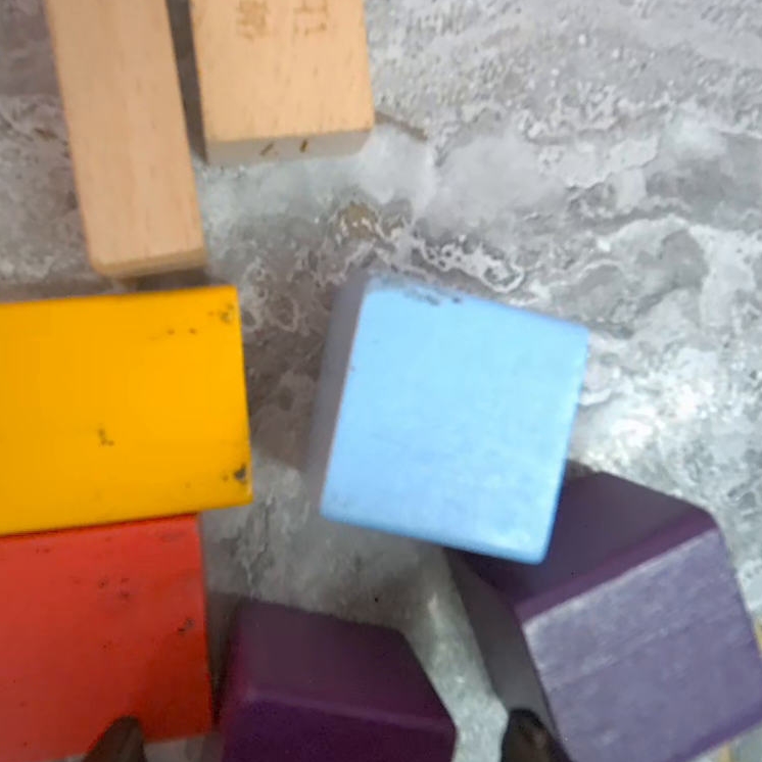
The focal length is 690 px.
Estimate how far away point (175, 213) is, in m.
0.086
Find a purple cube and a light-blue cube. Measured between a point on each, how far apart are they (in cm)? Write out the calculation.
Purple cube: at (337, 733), depth ≈ 8.6 cm
Light-blue cube: at (446, 401), depth ≈ 8.6 cm
Offset across the image ≈ 4.1 cm
Depth offset = 8.6 - 8.6 = 0.0 cm
Total distance = √(offset across the image² + depth offset²) = √(4.1² + 0.0²) = 4.1 cm
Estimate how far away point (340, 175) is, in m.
0.114
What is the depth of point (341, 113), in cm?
9.9
